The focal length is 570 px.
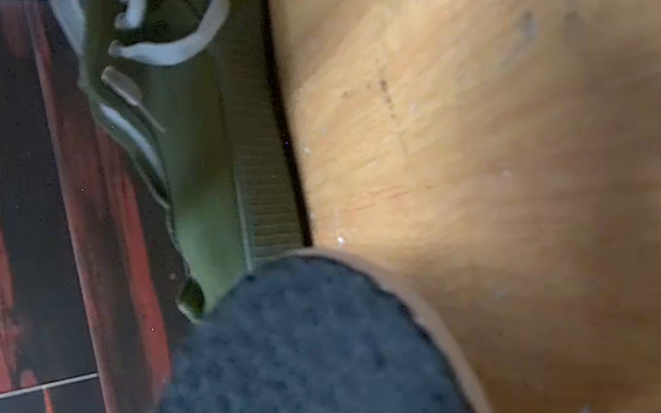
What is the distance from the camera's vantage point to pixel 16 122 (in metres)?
0.730

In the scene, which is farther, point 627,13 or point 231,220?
point 231,220

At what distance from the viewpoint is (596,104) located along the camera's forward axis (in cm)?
9.7

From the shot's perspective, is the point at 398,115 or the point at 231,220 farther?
the point at 231,220

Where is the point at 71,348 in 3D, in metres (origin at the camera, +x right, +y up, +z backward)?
(-0.304, -0.165, -0.726)

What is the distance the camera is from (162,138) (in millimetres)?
294

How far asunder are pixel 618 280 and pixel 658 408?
0.072ft

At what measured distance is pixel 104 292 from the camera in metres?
0.740

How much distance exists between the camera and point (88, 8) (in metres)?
0.292

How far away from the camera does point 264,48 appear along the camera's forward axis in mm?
312

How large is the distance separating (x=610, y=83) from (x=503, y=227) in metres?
0.042

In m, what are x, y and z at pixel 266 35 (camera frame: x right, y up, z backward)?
(-0.029, 0.078, -0.310)

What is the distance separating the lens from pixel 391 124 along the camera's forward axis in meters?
0.182

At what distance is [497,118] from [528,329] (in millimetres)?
45

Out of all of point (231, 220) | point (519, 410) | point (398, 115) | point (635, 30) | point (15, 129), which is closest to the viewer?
point (635, 30)

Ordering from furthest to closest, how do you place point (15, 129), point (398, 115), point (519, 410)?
point (15, 129), point (398, 115), point (519, 410)

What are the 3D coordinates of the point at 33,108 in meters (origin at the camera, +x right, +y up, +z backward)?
(-0.329, 0.096, -0.736)

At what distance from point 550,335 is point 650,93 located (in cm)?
5.1

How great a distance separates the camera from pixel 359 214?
8.64 inches

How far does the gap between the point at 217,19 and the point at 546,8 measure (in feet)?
0.660

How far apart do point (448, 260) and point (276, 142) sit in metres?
0.159

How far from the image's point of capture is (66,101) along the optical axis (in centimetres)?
74.5

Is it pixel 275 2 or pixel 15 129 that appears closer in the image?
pixel 275 2
